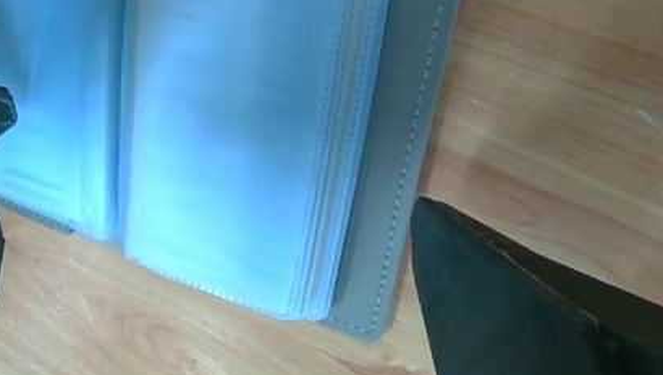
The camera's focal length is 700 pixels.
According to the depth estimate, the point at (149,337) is 0.228 meters from the camera.
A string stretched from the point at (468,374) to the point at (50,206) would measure 0.140 meters.
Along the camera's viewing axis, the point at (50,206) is 0.207 meters out.
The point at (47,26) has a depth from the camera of 0.180 meters.
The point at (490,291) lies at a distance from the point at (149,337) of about 0.147 meters.
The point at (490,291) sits 0.113 meters from the camera.
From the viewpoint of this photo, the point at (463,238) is 0.125 meters away.
